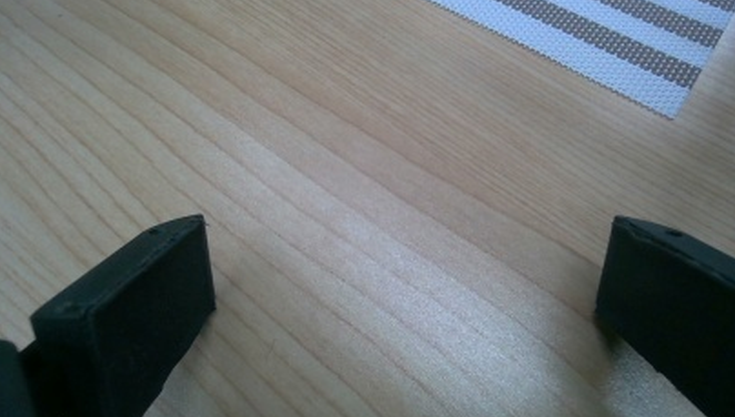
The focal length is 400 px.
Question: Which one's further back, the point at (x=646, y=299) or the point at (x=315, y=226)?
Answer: the point at (x=315, y=226)

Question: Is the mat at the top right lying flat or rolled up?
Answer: The mat is lying flat on the surface.

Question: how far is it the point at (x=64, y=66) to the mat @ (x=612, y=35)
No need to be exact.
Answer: ~19 centimetres

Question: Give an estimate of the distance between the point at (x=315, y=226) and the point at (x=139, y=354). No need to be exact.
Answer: ~5 centimetres

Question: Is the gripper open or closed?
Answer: It is open.

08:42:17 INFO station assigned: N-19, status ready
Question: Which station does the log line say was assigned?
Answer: The assigned station is N-19.

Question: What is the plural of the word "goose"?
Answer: The plural of "goose" is "geese".

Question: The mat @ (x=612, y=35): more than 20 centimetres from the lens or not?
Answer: no

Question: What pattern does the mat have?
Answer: White and grey-brown stripes.

